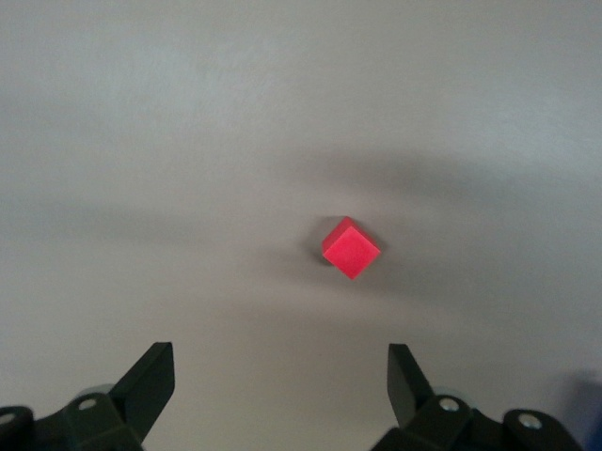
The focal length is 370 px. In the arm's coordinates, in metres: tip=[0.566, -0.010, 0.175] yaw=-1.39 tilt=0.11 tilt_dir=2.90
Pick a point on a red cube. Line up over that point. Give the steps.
Red cube: at (350, 248)
Spot straight below the gripper: (301, 258)
Gap right in the picture ~ 0.042 m
Gap up in the picture ~ 0.022 m
Picture right, in the arm's axes = (cos(yaw), sin(yaw)) = (cos(-1.39), sin(-1.39)) = (0.180, -0.984)
Picture up, in the arm's axes = (-sin(yaw), cos(yaw)) = (0.984, 0.180)
Move = gap right * picture right + gap up * picture up = 0.042 * (0.180, -0.984) + 0.022 * (0.984, 0.180) = (0.029, -0.037) m
New position = tip + move = (0.566, -0.010) + (0.029, -0.037) = (0.595, -0.047) m
Length of the move = sqrt(0.029**2 + (-0.037)**2) = 0.047 m
Lined up to begin with (within 0.02 m)? 0.047 >= 0.02, so no
